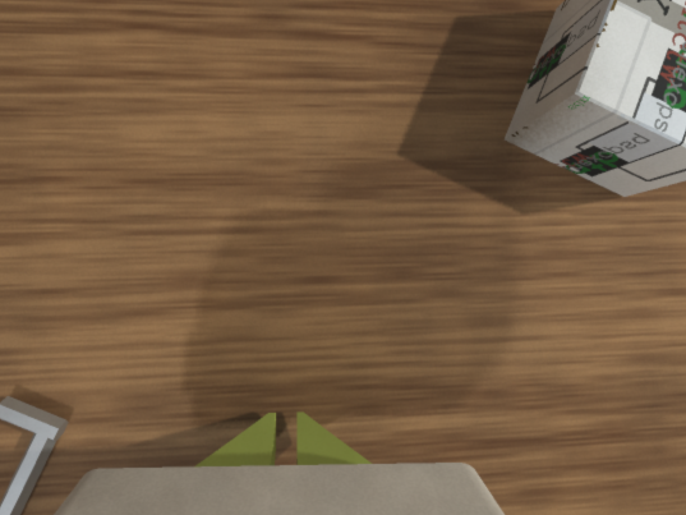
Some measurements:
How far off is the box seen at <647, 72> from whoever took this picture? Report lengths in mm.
Roughly 157 mm.
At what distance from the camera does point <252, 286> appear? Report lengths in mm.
Roughly 169 mm.
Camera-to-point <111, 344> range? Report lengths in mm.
Roughly 157 mm.
